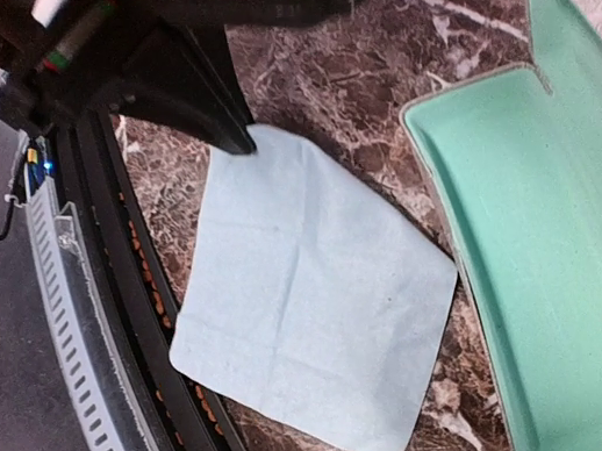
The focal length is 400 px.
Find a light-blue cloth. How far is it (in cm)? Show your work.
Pixel: (312, 321)
Edge pixels: (266, 415), (354, 177)
Size in pixels = sqrt((354 - 266)^2 + (415 - 177)^2) = 254 px
True size: about 11.9 cm
Distance from the camera = focal length * true size / size in pixels = 400 * 11.9 / 254 = 18.7 cm
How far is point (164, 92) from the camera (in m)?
0.119
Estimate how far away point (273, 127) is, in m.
0.192
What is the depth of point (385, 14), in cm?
18.4
